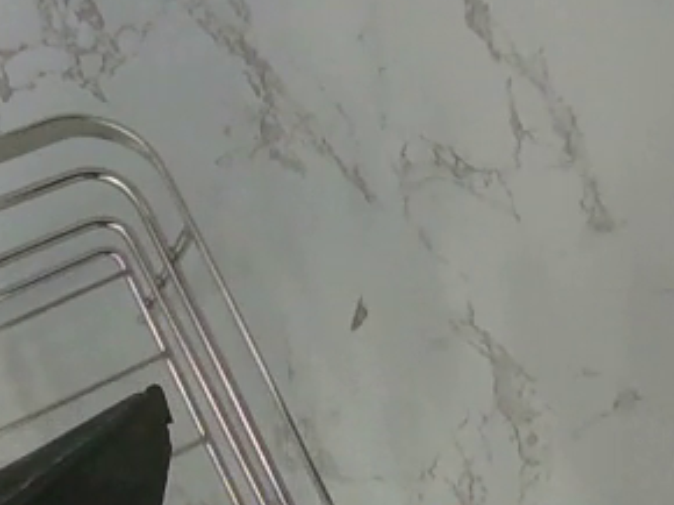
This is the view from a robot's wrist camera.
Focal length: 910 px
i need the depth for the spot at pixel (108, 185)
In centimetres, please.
33.9 cm

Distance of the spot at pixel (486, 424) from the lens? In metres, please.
0.340 m

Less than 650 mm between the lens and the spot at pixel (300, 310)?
yes

